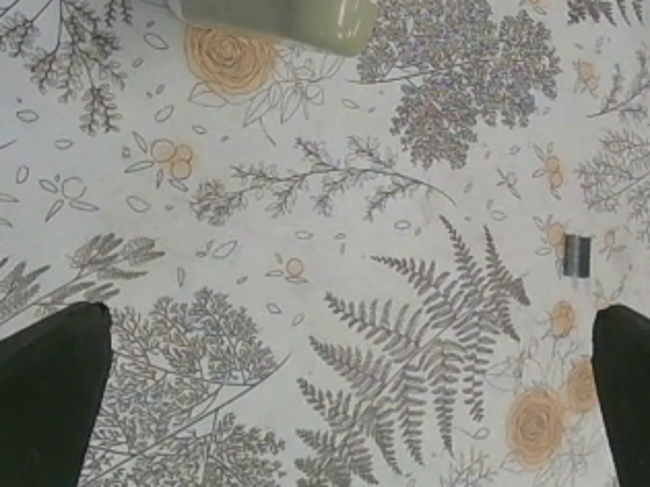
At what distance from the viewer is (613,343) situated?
137mm

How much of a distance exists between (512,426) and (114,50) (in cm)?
25.4

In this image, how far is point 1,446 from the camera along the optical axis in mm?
109

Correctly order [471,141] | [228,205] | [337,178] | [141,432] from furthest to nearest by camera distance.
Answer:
[471,141] > [337,178] > [228,205] > [141,432]

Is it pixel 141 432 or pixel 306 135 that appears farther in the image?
pixel 306 135

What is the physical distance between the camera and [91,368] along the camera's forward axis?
0.474ft

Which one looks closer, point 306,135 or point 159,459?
point 159,459

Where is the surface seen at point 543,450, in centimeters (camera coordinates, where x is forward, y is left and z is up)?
(40.6, -11.1, -10.5)

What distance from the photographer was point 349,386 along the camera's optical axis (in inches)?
13.69

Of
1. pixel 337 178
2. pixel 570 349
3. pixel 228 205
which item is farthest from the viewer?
pixel 570 349

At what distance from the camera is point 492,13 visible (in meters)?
0.40

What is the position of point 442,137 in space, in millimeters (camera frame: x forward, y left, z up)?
(379, -56, 51)

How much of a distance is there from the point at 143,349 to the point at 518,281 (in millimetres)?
193

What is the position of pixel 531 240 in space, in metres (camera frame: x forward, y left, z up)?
(0.407, -0.106, 0.002)

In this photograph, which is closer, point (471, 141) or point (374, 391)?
point (374, 391)

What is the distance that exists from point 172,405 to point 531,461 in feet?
0.63

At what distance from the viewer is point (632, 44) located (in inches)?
17.91

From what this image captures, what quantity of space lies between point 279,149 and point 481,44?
12.9 cm

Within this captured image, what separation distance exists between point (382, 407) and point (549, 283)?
119mm

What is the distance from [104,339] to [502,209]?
0.28 metres

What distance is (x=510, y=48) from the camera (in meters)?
0.40

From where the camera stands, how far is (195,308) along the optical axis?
1.026 feet

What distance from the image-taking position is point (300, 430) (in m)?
0.33
